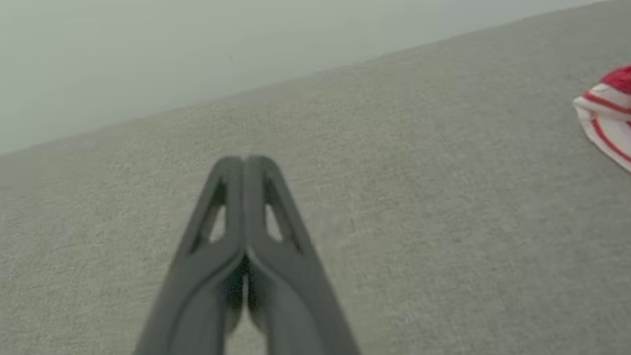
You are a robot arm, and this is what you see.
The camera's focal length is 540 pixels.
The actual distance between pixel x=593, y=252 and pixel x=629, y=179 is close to 55 millimetres.
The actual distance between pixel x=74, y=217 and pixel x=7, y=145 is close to 429 millimetres.
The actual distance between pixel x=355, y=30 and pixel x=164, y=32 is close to 232 millimetres.
